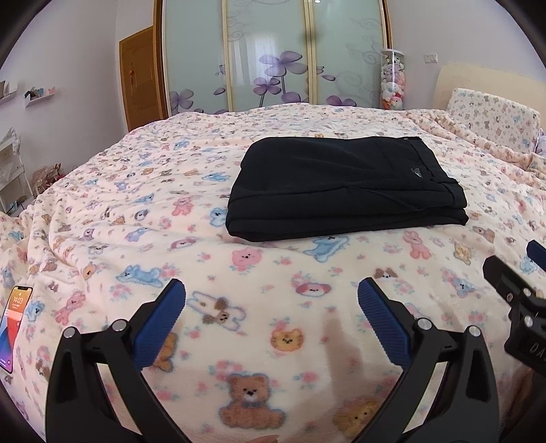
[request] I'd like the distance from the camera to the surface at x=248, y=344. A rough figure will do.
[reply] That's 0.11 meters.
[request] I'd like the distance from the camera to the surface at x=205, y=263. A rough figure will do.
[reply] 0.18 meters, roughly.
[request] Of the surface at x=129, y=88 and the surface at x=244, y=69, which lies nearer to the camera?
[reply] Going with the surface at x=244, y=69.
[request] What's the camera depth reading for the surface at x=244, y=57? A rough figure will do.
[reply] It's 1.60 meters away.
[request] Camera-to-surface at x=304, y=107 range? A rough figure will do.
[reply] Depth: 1.07 meters.
[request] is the surface at x=231, y=215 closer than 0.12 meters to the camera
[reply] nope
[request] Estimate the distance that separates the surface at x=129, y=88 and the surface at x=205, y=263. A rough figure will do.
[reply] roughly 3.48 meters
